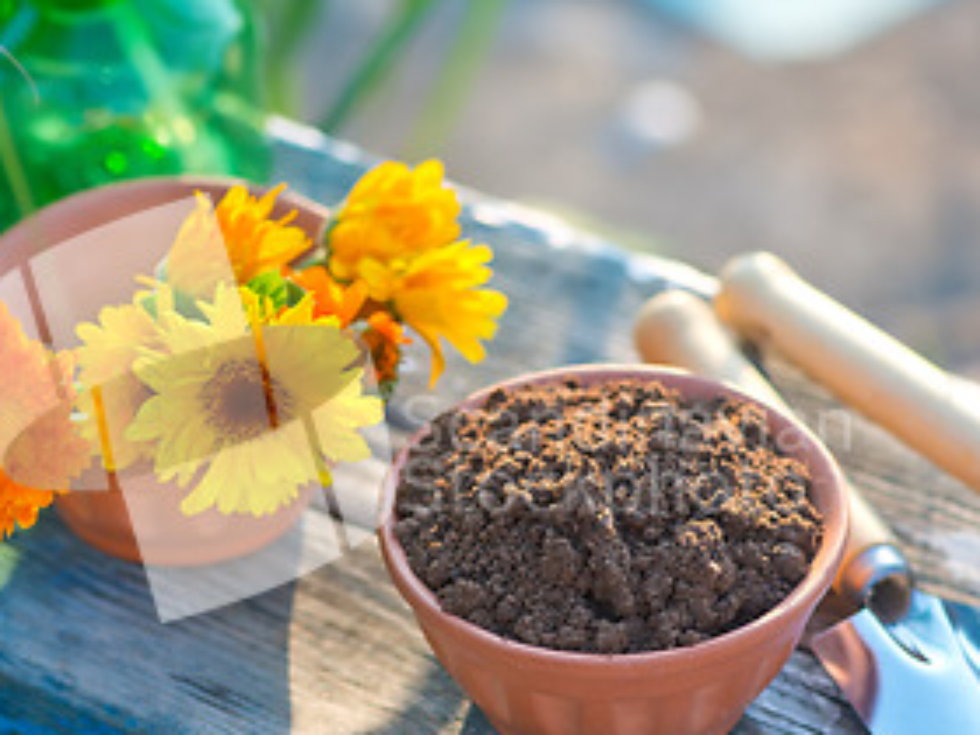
Input: whats closer to the camera the surface at (428, 383) or the pot filled with soil
Output: The pot filled with soil
Input: how far away is the garden trowel near (894, 635) from the pot filled with soil near (614, 558)
Output: 117 mm
Input: Estimate how far the surface at (82, 635) lies from the surface at (617, 558) in the physical scene.
Output: 191 mm
Input: Would you say the garden trowel lies more than 610 mm from where the camera is?
Output: Yes
Input: How much is the distance from the surface at (75, 631) to the surface at (428, 383)?
Output: 170 mm
